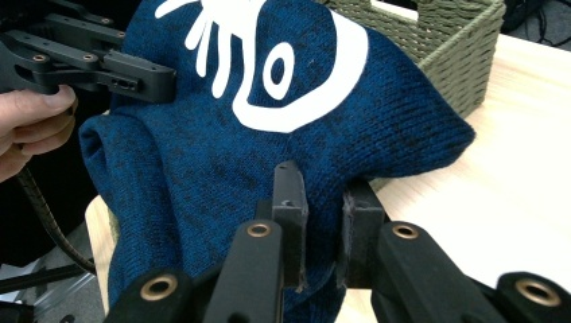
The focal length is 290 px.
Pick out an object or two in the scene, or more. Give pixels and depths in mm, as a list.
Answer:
- fabric (323, 236): 84 mm

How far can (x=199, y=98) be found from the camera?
0.17m

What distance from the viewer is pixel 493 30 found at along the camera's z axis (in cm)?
26.0

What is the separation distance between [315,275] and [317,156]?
0.04 meters

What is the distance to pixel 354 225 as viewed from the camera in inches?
2.86

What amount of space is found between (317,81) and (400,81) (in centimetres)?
2.6

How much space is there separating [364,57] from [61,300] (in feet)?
5.20

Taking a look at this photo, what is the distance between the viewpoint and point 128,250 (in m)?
0.10

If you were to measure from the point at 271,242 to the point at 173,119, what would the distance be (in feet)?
0.46

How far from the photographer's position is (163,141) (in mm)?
169

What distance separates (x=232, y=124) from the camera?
12.6 centimetres

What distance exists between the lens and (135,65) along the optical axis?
176 millimetres

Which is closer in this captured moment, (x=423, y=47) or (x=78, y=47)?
(x=78, y=47)

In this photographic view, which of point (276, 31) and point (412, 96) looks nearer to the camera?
point (412, 96)

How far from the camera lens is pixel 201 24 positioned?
0.16 m

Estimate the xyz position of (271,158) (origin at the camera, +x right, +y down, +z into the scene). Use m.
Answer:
(-0.005, -0.001, 0.101)

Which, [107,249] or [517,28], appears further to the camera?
[517,28]

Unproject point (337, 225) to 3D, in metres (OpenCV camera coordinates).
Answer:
(0.015, 0.018, 0.083)
